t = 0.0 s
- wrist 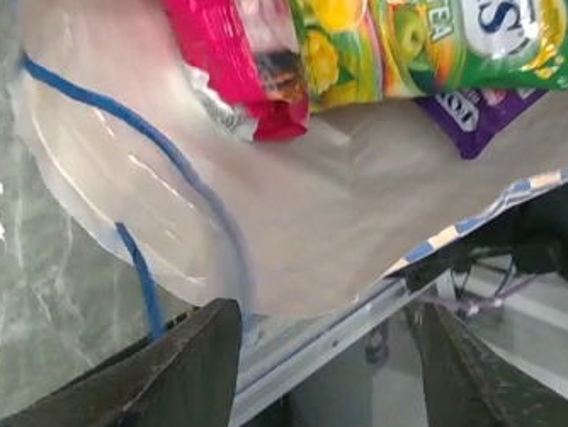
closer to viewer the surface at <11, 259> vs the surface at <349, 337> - the surface at <11, 259>
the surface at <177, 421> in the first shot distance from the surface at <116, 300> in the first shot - 0.344 m
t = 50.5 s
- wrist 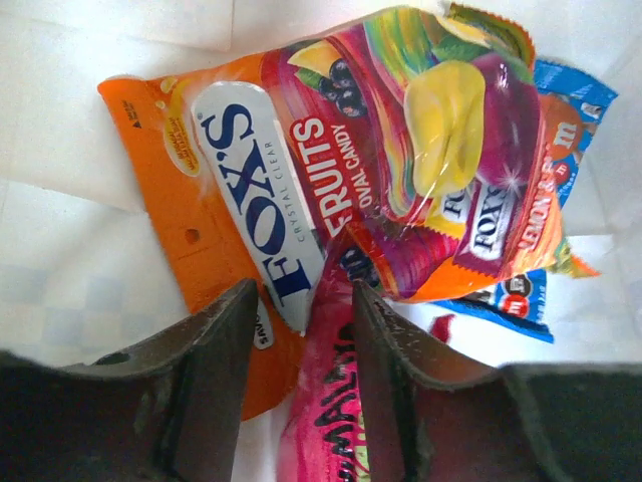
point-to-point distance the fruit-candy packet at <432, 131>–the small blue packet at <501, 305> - 0.095 m
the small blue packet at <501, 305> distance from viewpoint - 0.186 m
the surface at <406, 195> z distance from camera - 0.142 m
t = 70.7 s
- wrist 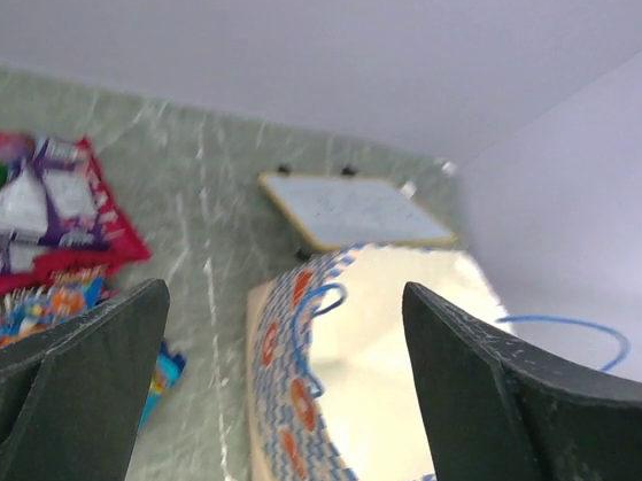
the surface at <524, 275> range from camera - 0.951 m
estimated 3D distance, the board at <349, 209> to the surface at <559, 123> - 0.500 m
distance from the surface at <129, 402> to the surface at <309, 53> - 0.665 m
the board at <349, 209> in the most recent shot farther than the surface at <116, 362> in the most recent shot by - 0.616 m
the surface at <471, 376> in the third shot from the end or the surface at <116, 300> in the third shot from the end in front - the surface at <471, 376> in the third shot from the end
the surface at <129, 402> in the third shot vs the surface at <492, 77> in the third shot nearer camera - the surface at <129, 402> in the third shot
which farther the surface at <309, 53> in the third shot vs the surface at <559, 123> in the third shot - the surface at <559, 123> in the third shot
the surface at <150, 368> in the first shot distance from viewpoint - 0.102 m
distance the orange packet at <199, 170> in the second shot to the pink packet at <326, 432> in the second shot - 0.110 m
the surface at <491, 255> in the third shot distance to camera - 1.018 m
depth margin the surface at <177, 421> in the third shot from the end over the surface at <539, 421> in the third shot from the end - 0.024 m
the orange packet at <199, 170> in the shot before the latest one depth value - 0.155 m
